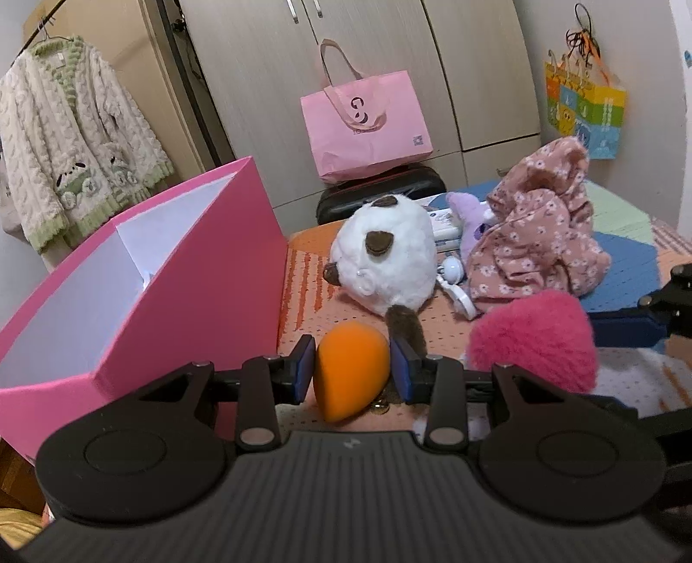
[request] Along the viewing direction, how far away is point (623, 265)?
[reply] 6.9 in.
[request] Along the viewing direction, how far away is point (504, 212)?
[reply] 6.9 in.
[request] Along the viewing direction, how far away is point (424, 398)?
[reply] 4.2 in.
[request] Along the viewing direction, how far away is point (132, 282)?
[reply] 13.0 in.
